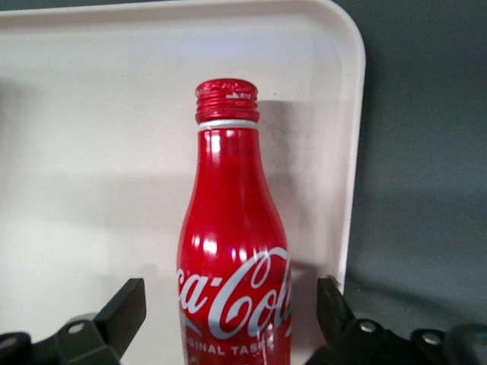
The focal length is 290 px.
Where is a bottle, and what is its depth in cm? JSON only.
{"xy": [233, 273], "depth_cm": 11.8}
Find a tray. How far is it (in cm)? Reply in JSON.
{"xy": [117, 220], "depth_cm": 18.7}
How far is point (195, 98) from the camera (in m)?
0.172
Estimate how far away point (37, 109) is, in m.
0.201
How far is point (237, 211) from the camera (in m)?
0.124
